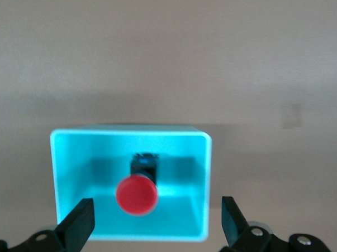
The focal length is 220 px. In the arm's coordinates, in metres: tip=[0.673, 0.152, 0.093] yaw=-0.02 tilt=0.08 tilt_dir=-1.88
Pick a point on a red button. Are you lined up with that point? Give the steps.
Red button: pixel (137, 194)
Going straight down, the gripper lands at: (166, 157)
Offset right in the picture ~ -0.022 m
Offset up in the picture ~ -0.007 m
Picture right, in the arm's axes = (cos(yaw), sin(yaw)) = (cos(-0.02), sin(-0.02)) = (1.000, -0.020)
Picture up, in the arm's axes = (-sin(yaw), cos(yaw)) = (0.020, 1.000)
Move = offset right * picture right + offset up * picture up = -0.022 * (1.000, -0.020) + (-0.007) * (0.020, 1.000) = (-0.022, -0.007) m
Target = tip + move = (0.673, 0.152) + (-0.022, -0.007) = (0.651, 0.145) m
Length of the move = sqrt((-0.022)**2 + (-0.007)**2) = 0.023 m
Lined up (within 0.02 m)? 0.023 >= 0.02, so no
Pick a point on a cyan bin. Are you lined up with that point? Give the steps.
Cyan bin: pixel (65, 168)
Going straight down, the gripper lands at: (166, 157)
Offset right in the picture ~ -0.096 m
Offset up in the picture ~ 0.009 m, ignoring height (the point only appears below the landing spot because of the viewpoint)
Picture right, in the arm's axes = (cos(yaw), sin(yaw)) = (cos(-0.02), sin(-0.02)) = (1.000, -0.020)
Picture up, in the arm's axes = (-sin(yaw), cos(yaw)) = (0.020, 1.000)
Move = offset right * picture right + offset up * picture up = -0.096 * (1.000, -0.020) + 0.009 * (0.020, 1.000) = (-0.096, 0.011) m
Target = tip + move = (0.673, 0.152) + (-0.096, 0.011) = (0.577, 0.163) m
Length of the move = sqrt((-0.096)**2 + 0.011**2) = 0.097 m
Lined up (within 0.02 m)? 0.097 >= 0.02, so no
